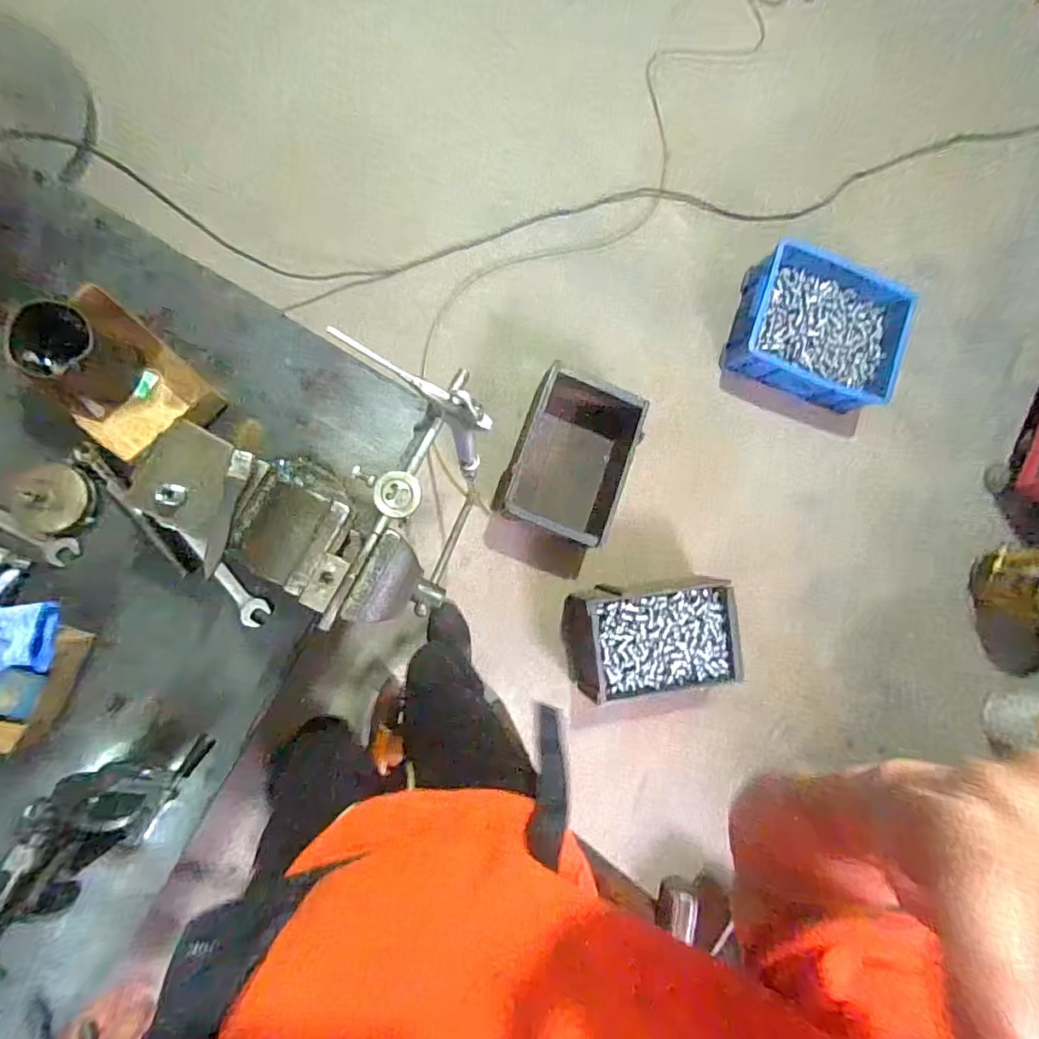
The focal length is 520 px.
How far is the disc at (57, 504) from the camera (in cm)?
57.3
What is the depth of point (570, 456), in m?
1.151
